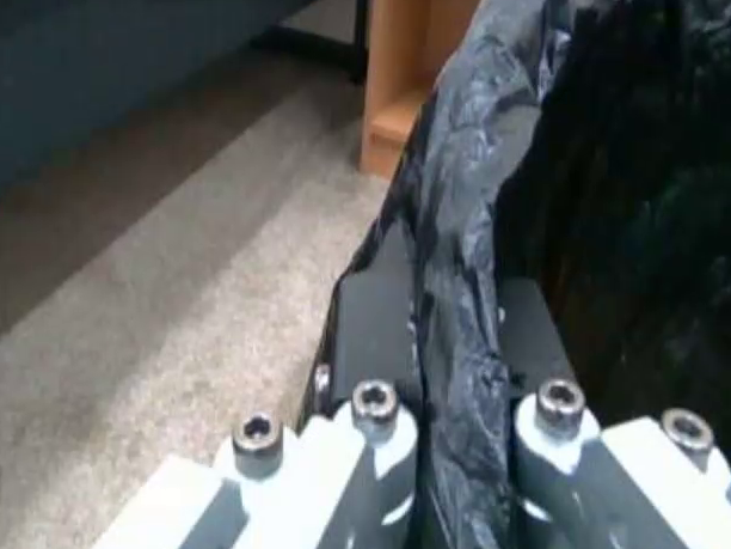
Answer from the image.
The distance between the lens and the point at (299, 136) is 1.02 m.
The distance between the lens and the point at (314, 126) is 1.06 m.
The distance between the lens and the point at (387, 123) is 0.93 m.
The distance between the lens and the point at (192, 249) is 0.76 m.
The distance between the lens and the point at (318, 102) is 1.15 m.
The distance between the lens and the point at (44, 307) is 0.65 m.
